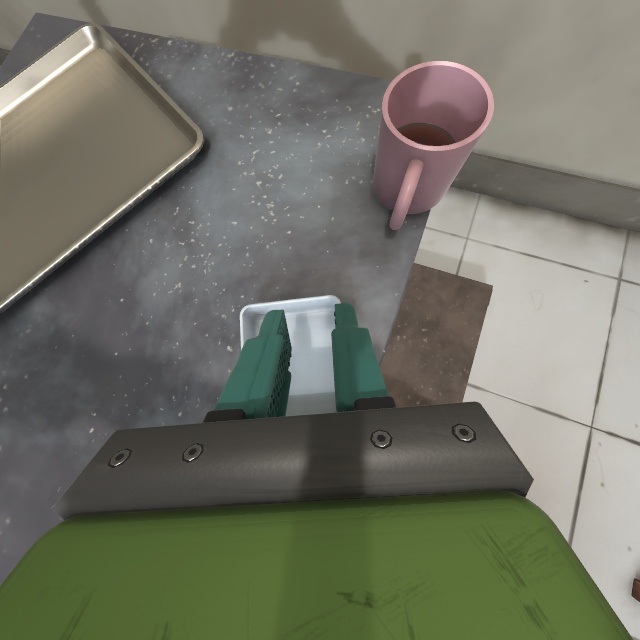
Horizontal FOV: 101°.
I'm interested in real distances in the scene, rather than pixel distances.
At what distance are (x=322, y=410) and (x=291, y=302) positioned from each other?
0.103m

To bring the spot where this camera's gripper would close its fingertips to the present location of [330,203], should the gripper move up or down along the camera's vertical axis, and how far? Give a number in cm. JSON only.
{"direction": "up", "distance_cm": 13.0}

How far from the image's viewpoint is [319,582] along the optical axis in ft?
0.124

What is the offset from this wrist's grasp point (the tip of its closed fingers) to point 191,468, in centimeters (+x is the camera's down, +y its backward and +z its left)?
(2.8, 9.7, 2.3)

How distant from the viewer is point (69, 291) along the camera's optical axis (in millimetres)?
289

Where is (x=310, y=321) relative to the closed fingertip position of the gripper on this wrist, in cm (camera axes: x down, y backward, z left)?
(-0.3, -10.2, 0.5)

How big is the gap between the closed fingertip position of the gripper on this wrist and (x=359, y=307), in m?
0.113

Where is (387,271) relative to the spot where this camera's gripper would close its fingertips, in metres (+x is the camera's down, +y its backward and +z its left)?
(-0.053, -0.108, -0.072)

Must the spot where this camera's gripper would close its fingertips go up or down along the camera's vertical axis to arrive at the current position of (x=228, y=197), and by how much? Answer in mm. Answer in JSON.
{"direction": "up", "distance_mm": 142}

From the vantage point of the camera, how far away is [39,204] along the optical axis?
0.313 metres

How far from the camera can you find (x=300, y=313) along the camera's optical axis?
0.257 metres

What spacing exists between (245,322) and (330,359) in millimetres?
85

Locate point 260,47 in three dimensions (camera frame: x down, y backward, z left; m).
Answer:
(-0.637, -0.610, 0.139)

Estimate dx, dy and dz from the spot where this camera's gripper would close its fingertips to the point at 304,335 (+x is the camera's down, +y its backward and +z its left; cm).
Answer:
(1.1, -10.0, 1.0)

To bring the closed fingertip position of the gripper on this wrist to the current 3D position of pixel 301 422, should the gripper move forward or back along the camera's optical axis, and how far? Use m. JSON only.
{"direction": "back", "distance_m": 0.089}

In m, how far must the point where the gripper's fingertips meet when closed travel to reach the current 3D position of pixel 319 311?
0.103

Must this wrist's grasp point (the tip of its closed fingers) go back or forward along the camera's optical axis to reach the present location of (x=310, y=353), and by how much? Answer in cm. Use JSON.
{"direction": "forward", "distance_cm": 9.6}

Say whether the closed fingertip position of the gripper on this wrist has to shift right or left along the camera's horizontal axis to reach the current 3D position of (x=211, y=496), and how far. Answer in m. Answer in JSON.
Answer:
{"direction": "left", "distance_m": 0.017}

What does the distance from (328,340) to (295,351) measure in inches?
1.32

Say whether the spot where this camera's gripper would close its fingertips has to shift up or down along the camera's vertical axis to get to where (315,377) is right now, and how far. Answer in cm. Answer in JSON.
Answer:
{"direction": "down", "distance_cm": 5.0}
